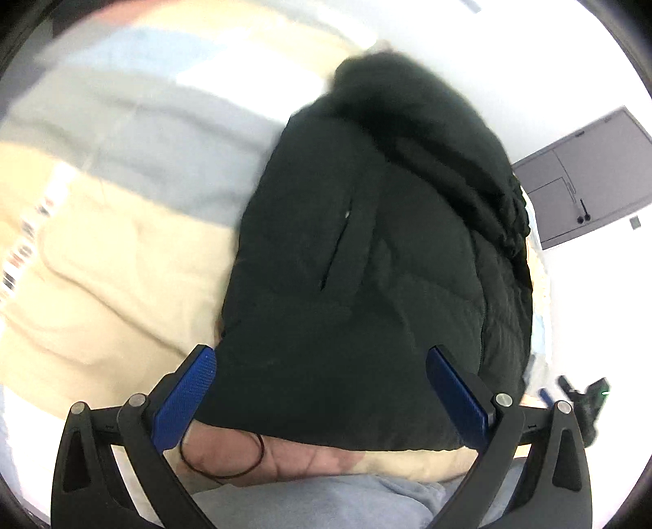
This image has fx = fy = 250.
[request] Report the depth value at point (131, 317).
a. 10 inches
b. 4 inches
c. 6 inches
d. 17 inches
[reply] c
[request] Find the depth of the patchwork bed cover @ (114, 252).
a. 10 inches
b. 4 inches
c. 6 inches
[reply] c
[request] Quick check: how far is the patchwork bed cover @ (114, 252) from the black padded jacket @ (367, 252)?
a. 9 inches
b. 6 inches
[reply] a
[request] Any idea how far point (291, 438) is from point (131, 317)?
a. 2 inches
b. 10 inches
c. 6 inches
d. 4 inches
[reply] c
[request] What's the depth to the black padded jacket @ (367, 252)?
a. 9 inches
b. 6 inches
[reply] a
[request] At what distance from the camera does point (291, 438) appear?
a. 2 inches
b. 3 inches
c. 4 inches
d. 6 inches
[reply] d
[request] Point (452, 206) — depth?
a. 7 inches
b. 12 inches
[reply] b
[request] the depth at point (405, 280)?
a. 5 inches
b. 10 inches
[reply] b
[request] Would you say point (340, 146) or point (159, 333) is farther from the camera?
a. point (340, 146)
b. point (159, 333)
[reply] a
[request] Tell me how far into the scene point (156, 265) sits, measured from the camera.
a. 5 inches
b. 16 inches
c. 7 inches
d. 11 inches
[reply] c
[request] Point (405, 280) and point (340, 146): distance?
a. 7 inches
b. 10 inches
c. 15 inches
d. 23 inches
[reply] a
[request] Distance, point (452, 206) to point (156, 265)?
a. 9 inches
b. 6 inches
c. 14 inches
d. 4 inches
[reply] c
